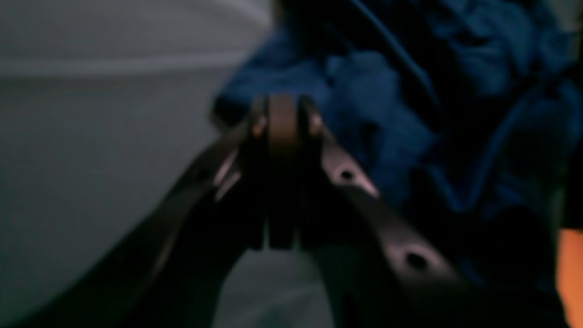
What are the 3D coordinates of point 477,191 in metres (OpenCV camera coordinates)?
(0.104, 0.015, 0.205)

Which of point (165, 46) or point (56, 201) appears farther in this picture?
point (165, 46)

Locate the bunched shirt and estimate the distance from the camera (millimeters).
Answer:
[446, 73], 217 millimeters

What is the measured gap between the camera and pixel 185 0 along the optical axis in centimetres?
20.6

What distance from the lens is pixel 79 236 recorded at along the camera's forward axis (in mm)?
150

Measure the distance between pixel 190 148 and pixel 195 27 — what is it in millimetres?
74

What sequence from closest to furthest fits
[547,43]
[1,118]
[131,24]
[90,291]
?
[90,291] < [1,118] < [131,24] < [547,43]

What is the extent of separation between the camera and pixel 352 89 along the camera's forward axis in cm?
19.1

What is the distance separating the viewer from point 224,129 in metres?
0.193

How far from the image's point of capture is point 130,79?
7.03 inches

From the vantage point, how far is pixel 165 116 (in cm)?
18.1

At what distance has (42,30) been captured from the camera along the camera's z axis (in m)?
0.167

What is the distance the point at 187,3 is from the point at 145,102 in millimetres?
70

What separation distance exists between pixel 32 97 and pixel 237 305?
13.3 centimetres

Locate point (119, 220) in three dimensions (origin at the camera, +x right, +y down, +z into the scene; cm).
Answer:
(-7.6, 2.5, 15.8)

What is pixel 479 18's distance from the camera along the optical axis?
1.086 feet

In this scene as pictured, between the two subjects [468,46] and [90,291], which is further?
[468,46]
